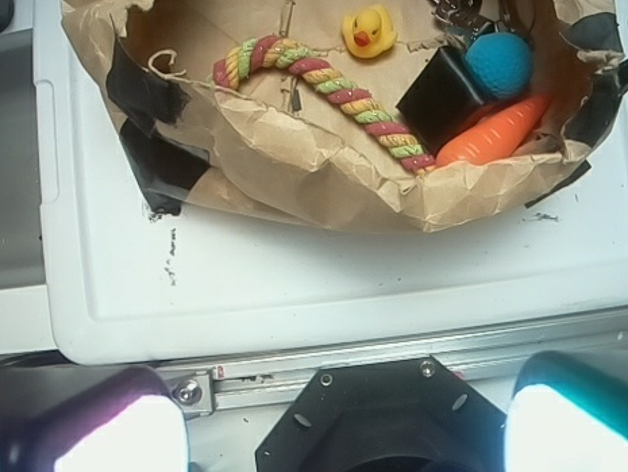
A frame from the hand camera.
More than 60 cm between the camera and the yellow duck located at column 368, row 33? no
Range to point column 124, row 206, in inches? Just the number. 11.4
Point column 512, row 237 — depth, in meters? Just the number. 0.272
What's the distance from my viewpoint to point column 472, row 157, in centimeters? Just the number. 24.6
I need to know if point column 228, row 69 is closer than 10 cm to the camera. no
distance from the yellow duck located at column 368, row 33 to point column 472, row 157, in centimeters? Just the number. 9.7
